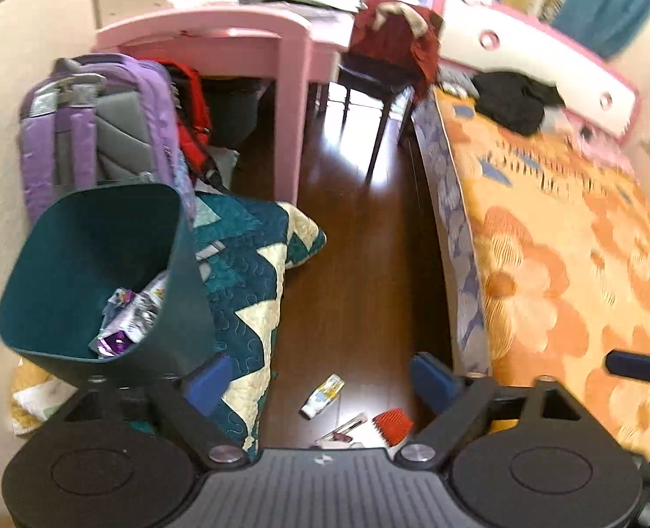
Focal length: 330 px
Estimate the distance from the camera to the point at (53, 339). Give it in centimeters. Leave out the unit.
31.9

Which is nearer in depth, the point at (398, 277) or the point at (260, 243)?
point at (260, 243)

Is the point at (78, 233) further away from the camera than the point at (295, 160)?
No.

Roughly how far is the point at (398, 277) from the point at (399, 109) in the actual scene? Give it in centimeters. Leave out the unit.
129.0

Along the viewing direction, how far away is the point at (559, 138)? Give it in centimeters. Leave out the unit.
128.5

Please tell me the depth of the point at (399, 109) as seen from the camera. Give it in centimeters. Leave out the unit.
188.7

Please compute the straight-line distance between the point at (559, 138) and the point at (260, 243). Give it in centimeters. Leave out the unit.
161.0

